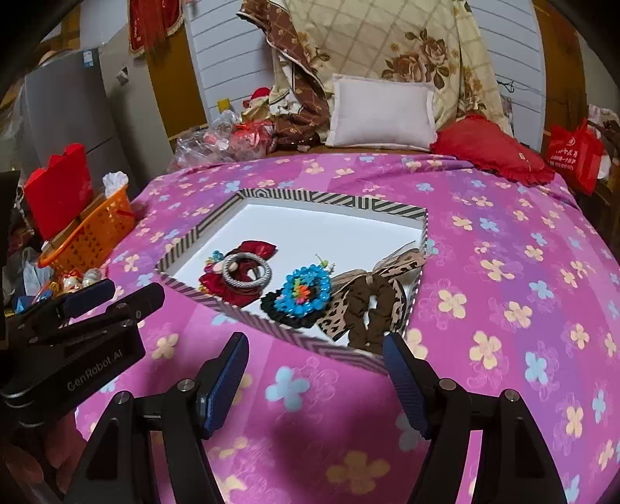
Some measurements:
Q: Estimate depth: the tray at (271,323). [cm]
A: 20.2 centimeters
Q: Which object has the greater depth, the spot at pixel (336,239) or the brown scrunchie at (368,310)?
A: the spot at pixel (336,239)
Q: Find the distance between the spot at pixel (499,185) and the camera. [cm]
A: 40.9 centimeters
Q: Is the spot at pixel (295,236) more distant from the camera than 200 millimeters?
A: yes
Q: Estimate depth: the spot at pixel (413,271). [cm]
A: 23.7 centimeters
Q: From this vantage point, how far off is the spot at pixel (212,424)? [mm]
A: 64 millimeters
